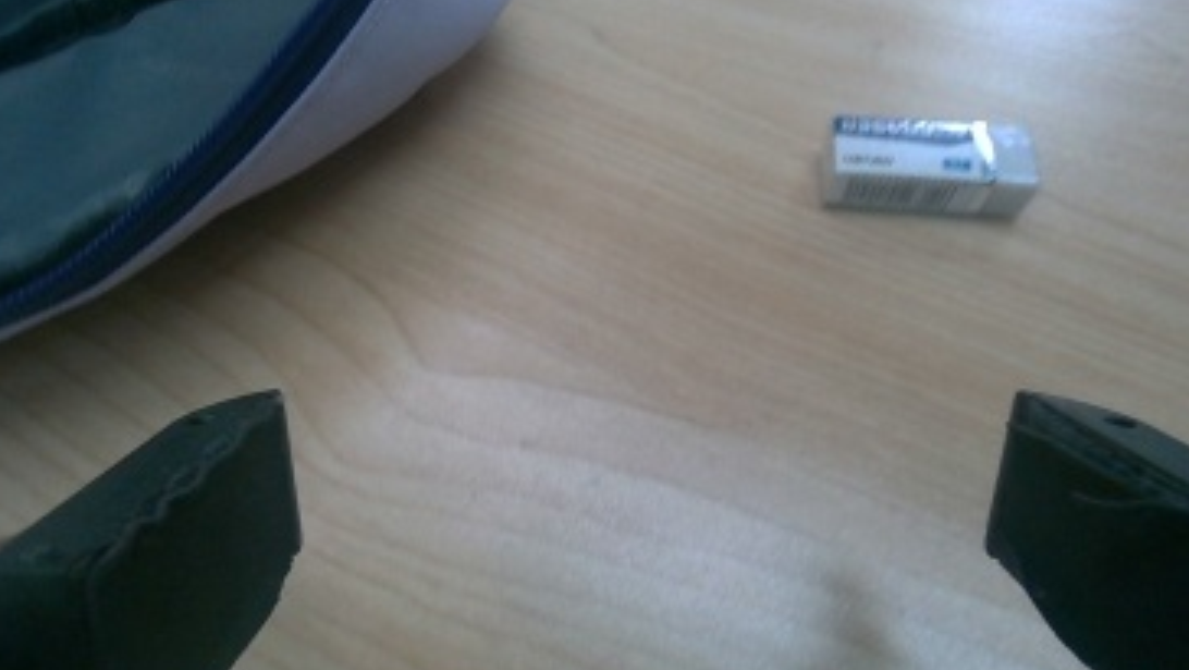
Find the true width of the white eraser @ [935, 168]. Something like 0.020 meters.
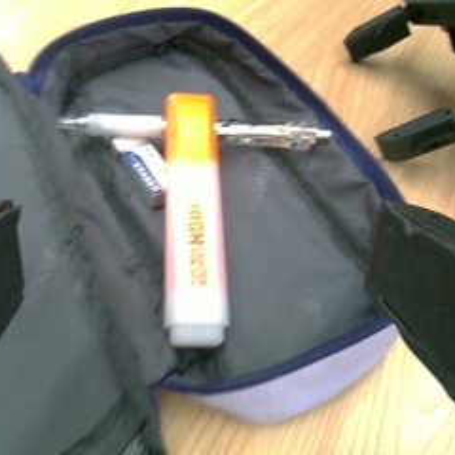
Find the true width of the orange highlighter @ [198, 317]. Something like 0.024 meters.
